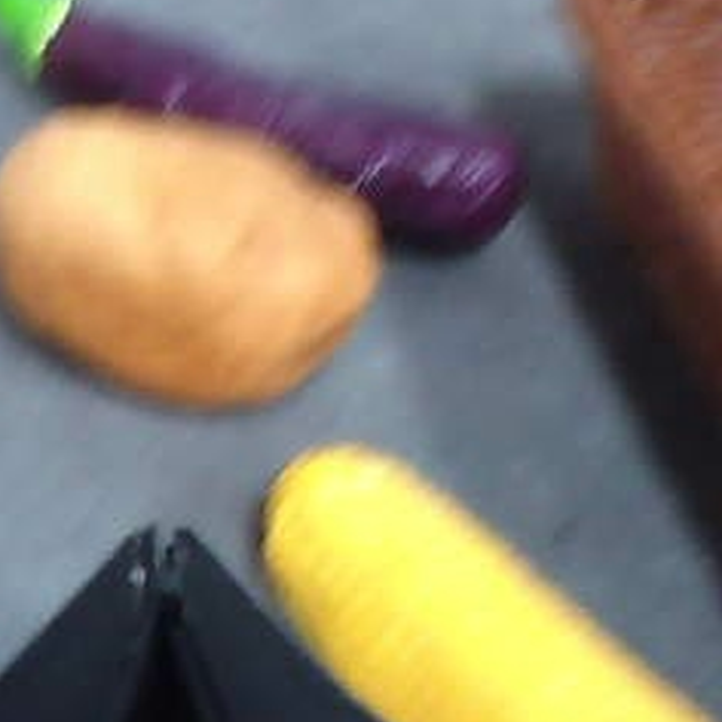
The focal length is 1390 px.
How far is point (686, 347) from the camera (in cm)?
40.7
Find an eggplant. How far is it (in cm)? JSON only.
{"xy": [439, 178], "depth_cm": 38.9}
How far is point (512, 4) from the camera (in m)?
0.578
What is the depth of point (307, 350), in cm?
32.3
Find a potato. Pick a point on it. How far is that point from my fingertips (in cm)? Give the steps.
Where the fingertips would meet: pixel (159, 577), depth ≈ 13.3 cm
Potato: pixel (182, 255), depth ≈ 30.4 cm
Forward = object depth − fingertip depth = 30.4 − 13.3 = 17.1 cm
Right of the fingertips ≈ 0.5 cm
Down from the fingertips ≈ -3.6 cm
Straight-line distance = √(forward² + right² + down²) = √(17.1² + 0.5² + (-3.6)²) = 17.5 cm
